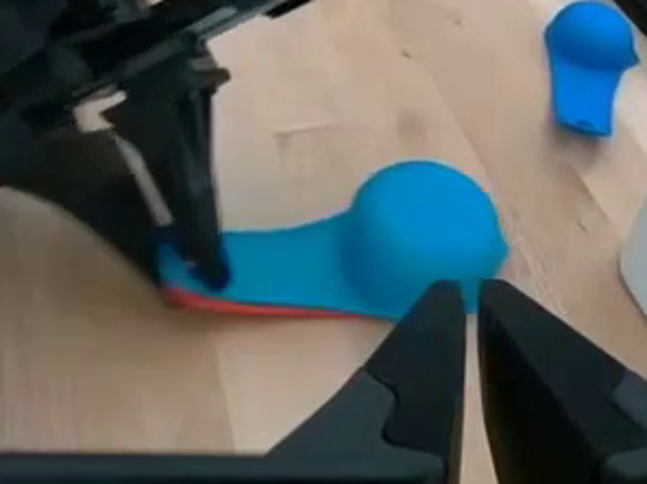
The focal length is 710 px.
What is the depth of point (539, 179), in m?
0.339
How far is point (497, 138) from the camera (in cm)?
35.3
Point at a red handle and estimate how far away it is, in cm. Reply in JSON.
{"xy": [269, 308], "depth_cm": 26.1}
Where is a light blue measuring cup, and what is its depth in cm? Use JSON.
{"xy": [428, 219], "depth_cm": 26.3}
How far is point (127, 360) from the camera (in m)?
0.240
